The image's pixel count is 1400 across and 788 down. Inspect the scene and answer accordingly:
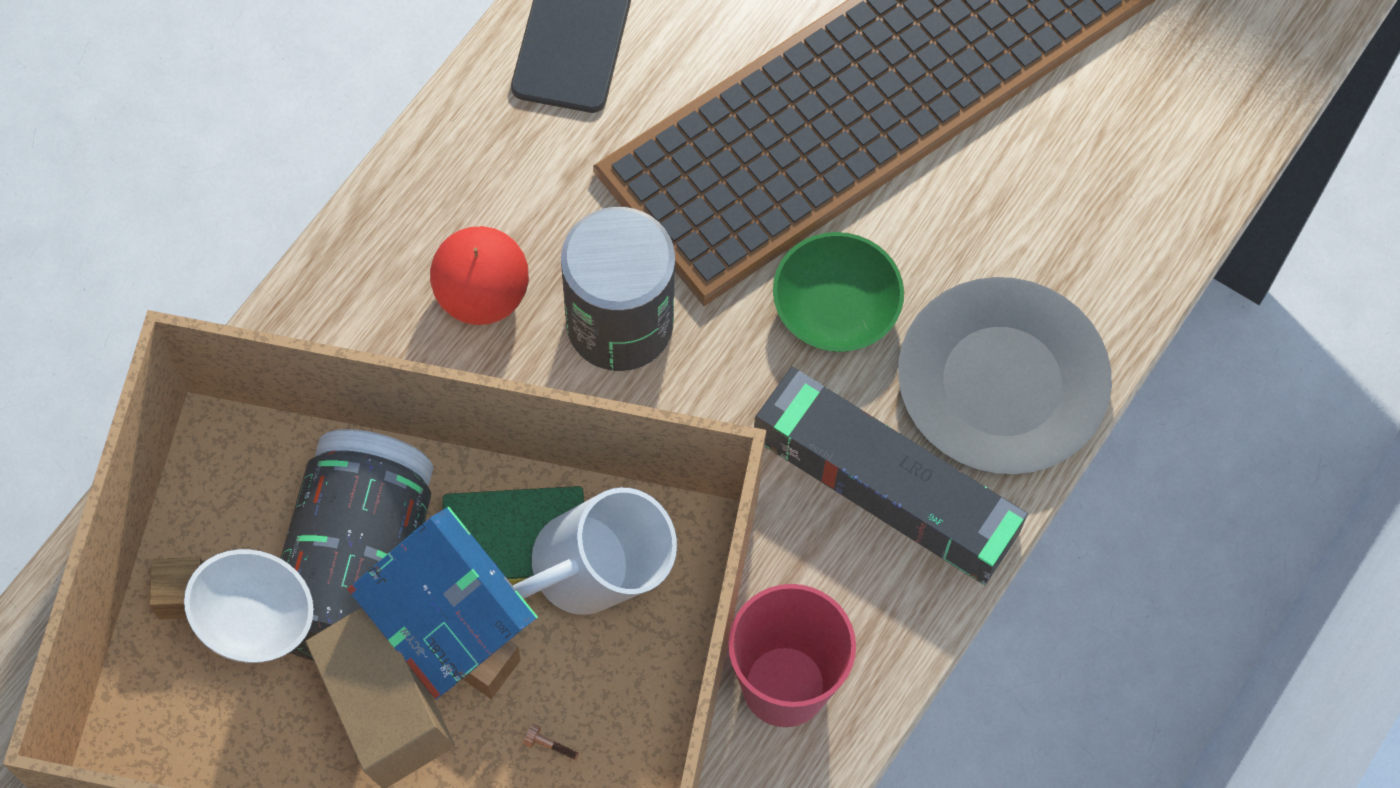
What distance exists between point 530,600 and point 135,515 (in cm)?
26.2

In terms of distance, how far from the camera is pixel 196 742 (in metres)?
1.571

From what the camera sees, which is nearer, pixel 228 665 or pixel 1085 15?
pixel 228 665

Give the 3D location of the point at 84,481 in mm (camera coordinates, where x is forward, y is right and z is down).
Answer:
(2518, -631, 90)

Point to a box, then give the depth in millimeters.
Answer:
(889, 475), 1607 millimeters

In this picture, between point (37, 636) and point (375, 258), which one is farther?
point (375, 258)

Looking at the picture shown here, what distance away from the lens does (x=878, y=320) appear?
1685 millimetres

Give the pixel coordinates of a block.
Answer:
[171, 585]

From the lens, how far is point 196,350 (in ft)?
5.208

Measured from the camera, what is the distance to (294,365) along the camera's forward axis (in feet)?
5.173

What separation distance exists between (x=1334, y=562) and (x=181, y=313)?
1205mm

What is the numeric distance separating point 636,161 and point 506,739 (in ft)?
1.374

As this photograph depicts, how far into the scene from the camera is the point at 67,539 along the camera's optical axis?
1.624 metres

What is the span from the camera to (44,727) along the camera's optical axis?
1.488 metres

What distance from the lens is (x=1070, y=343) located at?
168.0 centimetres

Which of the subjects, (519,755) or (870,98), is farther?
(870,98)

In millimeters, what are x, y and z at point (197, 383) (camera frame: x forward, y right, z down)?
(1644, -336, -7)

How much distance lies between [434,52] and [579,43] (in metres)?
0.982

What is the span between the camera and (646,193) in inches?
67.36
